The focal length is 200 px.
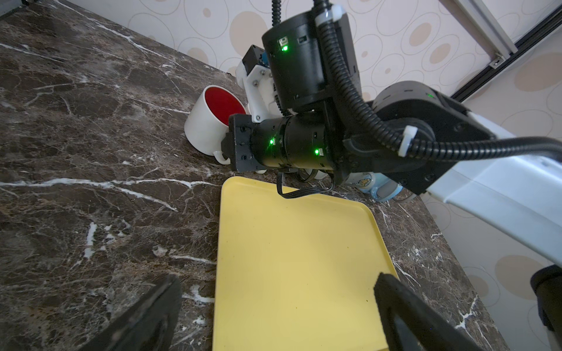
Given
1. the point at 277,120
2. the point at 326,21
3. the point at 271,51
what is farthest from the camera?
the point at 277,120

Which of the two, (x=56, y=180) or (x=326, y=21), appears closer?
(x=326, y=21)

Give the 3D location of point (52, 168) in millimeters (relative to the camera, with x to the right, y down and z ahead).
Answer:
(-280, -9, 242)

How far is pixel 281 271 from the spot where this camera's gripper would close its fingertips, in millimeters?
234

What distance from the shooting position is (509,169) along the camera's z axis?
0.427ft

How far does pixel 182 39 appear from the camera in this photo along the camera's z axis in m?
0.521

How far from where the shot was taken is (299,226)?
1.235ft

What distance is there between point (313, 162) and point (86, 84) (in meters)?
0.402

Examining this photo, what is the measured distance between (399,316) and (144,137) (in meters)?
0.382

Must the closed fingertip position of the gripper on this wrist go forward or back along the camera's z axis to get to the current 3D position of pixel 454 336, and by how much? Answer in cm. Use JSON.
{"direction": "back", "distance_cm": 3.6}

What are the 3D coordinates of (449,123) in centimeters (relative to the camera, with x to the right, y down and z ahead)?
(11.1, -3.2, 12.8)

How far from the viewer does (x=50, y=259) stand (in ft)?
0.655

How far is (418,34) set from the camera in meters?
0.580

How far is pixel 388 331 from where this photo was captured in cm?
8.4

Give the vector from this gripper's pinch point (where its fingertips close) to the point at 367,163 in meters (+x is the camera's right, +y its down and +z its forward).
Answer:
(0.071, -0.060, 0.062)

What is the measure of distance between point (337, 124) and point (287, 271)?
9.33 inches

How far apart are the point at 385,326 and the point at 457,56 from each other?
0.877 m

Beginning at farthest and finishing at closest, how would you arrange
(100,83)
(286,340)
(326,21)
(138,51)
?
1. (138,51)
2. (100,83)
3. (286,340)
4. (326,21)

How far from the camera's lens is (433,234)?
2.030ft

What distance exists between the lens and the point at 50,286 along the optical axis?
19.0cm

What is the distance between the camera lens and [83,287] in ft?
0.657

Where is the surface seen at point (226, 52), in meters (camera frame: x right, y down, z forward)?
(-0.150, -0.328, 0.559)

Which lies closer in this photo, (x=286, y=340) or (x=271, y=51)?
(x=271, y=51)

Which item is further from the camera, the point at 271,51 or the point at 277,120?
the point at 277,120

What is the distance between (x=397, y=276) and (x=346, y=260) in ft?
0.411

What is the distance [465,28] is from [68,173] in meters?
0.963

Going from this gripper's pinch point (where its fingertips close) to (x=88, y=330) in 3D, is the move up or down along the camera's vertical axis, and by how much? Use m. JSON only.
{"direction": "down", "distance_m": 0.087}
